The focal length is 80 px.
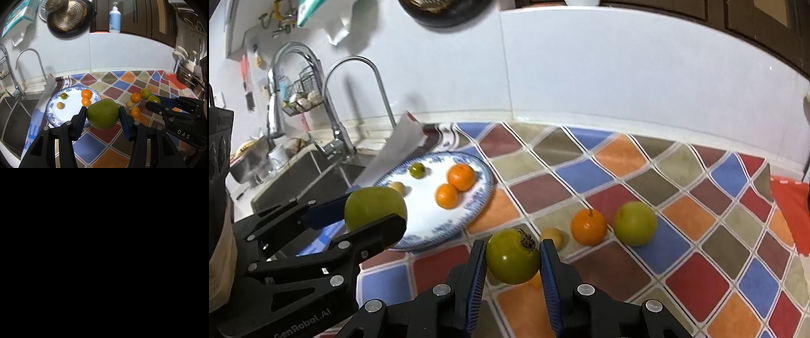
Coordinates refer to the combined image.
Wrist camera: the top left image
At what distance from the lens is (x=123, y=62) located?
0.420 m

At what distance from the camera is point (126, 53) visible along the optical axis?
0.392 metres

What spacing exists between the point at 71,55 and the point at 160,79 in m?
0.574

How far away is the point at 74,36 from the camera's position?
0.993 ft

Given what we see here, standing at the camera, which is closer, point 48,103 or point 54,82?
point 48,103

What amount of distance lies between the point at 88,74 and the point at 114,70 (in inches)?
5.48

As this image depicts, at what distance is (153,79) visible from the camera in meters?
0.443

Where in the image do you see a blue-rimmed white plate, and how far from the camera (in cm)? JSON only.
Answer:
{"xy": [54, 114], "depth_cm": 23.6}

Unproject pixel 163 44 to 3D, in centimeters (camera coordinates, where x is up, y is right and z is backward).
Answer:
(29.7, 41.4, -36.4)

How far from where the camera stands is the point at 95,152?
14.9cm

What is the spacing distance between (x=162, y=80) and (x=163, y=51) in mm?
208

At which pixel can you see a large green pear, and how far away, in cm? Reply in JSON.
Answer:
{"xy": [103, 115], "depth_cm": 9.8}

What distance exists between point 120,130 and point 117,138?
27mm

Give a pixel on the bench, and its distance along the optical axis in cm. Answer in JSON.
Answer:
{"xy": [116, 82], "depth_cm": 40.6}

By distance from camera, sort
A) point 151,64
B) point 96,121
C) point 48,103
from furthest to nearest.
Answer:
1. point 151,64
2. point 48,103
3. point 96,121

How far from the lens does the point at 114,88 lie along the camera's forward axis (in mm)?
368

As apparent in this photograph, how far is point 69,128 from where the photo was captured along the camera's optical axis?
68mm

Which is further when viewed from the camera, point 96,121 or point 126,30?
point 126,30

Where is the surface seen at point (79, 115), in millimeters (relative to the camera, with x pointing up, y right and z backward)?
(-34, -29, -92)

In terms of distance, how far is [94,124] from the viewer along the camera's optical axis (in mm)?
101
